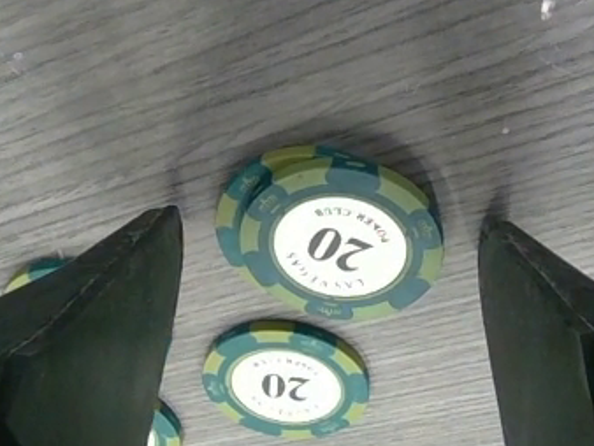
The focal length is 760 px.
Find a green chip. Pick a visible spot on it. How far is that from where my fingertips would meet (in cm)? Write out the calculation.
Where the fingertips would meet: pixel (324, 234), depth ≈ 14.9 cm
Green chip: pixel (338, 229), depth ≈ 14.8 cm
Forward = object depth - fingertip depth = 14.8 - 14.9 = -0.1 cm
Right of the fingertips ≈ 0.3 cm
Down from the fingertips ≈ -0.1 cm
Distance = √(forward² + right² + down²) = √((-0.1)² + 0.3² + (-0.1)²) = 0.3 cm
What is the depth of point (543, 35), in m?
0.126
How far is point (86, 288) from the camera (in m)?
0.101
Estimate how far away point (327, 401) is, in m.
0.182
